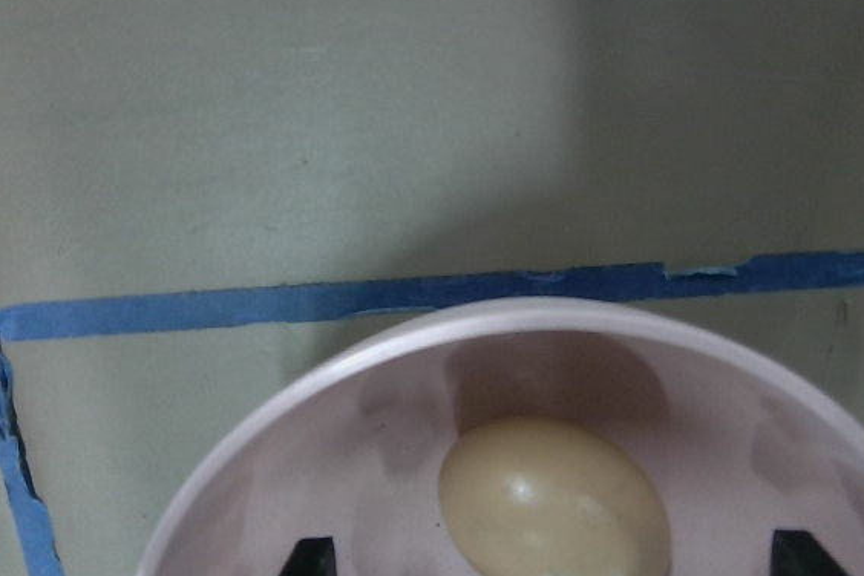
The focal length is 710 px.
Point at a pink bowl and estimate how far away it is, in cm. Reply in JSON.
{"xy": [719, 405], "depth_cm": 17.0}
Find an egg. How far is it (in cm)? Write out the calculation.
Pixel: (553, 515)
Opposite edges: (444, 461), (667, 573)
Apparent span = √((667 − 444)² + (573 − 461)²) = 250 px
Actual span ≈ 5.8 cm
Distance = focal length × actual span / apparent span = 710 × 5.8 / 250 = 16.5 cm
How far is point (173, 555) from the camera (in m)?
0.126
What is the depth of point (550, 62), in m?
0.169
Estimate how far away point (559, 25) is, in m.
0.167
